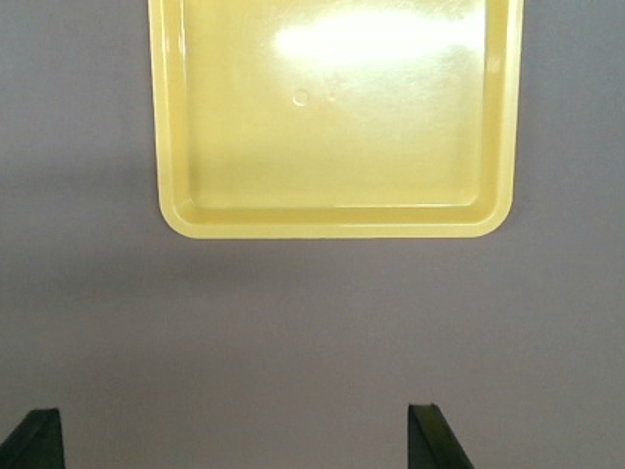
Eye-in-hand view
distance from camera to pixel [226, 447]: 25.4 inches
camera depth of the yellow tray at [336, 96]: 21.8 inches
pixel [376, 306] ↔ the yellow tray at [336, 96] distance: 8.5 inches
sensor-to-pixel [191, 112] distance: 22.0 inches
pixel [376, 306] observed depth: 23.8 inches
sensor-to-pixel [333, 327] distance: 24.1 inches
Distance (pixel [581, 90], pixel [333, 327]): 13.0 inches
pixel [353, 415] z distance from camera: 25.0 inches
